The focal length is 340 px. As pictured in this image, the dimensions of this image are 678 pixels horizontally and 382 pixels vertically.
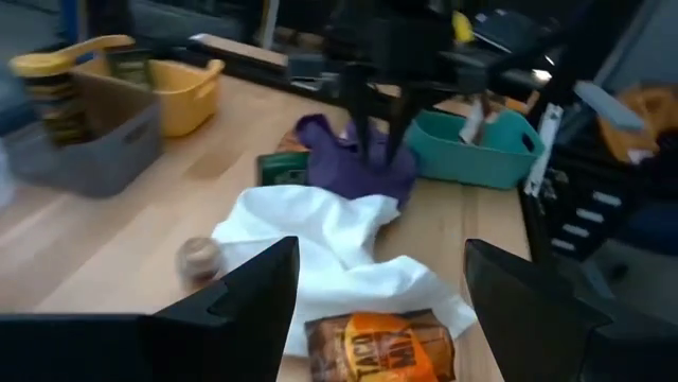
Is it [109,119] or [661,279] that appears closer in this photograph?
[109,119]

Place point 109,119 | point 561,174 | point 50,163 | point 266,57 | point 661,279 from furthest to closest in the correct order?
point 661,279
point 266,57
point 561,174
point 109,119
point 50,163

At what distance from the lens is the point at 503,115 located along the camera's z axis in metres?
0.608

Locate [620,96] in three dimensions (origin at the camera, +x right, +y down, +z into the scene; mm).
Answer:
(1012, -358, 1234)

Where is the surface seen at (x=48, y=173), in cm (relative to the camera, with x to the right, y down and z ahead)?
(-36.3, -2.6, 41.9)

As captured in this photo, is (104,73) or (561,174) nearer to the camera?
(104,73)

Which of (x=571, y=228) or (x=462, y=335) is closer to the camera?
(x=462, y=335)

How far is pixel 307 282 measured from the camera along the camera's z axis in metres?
0.308

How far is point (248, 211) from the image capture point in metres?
0.327

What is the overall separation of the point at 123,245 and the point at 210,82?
0.280 meters

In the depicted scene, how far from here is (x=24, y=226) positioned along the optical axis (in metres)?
0.358

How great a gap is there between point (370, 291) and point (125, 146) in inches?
12.90

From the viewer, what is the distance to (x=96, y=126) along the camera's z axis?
493mm

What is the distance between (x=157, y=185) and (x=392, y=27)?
1.143 ft

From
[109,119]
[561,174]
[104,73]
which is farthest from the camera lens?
[561,174]

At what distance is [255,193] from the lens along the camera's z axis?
34.3 centimetres

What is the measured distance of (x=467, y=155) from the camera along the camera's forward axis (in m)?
0.496

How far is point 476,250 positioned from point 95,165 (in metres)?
0.419

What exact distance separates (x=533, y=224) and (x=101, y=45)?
0.723 meters

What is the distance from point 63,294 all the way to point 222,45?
65.8 cm

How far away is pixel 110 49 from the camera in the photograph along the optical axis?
0.515 meters

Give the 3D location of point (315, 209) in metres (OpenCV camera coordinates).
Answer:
(-0.027, 0.015, 0.350)

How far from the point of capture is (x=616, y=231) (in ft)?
2.140
